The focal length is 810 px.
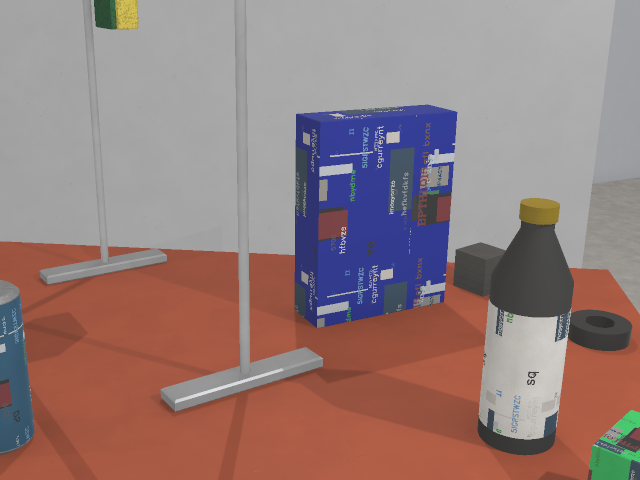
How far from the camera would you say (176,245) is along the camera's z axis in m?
1.33

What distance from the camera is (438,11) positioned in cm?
118.2

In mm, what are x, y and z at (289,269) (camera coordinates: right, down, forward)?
(-40, 39, 1067)

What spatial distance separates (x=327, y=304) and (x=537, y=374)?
0.30 meters

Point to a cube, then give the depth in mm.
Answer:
[476, 267], 986 mm

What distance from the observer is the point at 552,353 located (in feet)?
2.09

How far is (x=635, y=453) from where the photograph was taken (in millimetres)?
542

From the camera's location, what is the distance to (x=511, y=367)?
642 mm

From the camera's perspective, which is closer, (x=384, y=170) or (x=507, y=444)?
(x=507, y=444)

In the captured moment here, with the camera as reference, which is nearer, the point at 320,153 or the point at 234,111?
the point at 320,153

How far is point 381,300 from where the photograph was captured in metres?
0.92

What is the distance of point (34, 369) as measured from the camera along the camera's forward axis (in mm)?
789

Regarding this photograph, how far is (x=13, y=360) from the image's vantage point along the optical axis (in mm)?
632

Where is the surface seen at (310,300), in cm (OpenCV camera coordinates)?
(-1.1, 6.7, 89.5)

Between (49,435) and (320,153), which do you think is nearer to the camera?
(49,435)

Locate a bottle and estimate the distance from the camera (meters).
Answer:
(526, 336), 0.630 meters

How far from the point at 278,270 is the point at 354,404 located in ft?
1.17

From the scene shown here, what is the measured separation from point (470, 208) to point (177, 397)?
687 millimetres

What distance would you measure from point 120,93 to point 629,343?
83.1 centimetres
